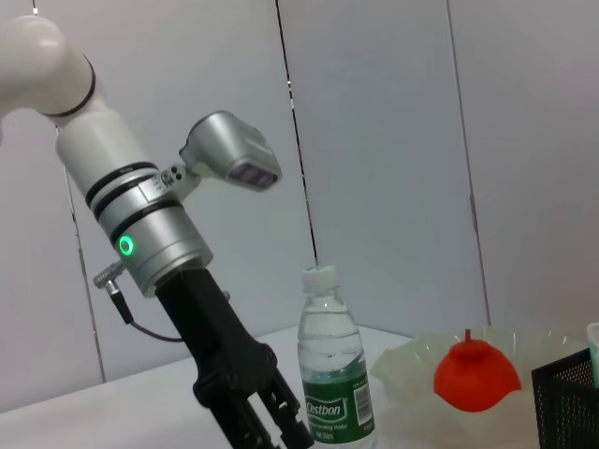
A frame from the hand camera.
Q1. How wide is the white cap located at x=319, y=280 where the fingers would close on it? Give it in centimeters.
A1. Approx. 2.2cm

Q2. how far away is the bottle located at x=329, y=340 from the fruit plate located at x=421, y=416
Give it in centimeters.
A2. Approx. 11.4cm

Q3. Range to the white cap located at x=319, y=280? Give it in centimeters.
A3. Approx. 50.0cm

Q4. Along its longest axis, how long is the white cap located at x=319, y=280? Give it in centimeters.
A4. Approx. 3.2cm

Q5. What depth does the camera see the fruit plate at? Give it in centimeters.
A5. Approx. 52.0cm

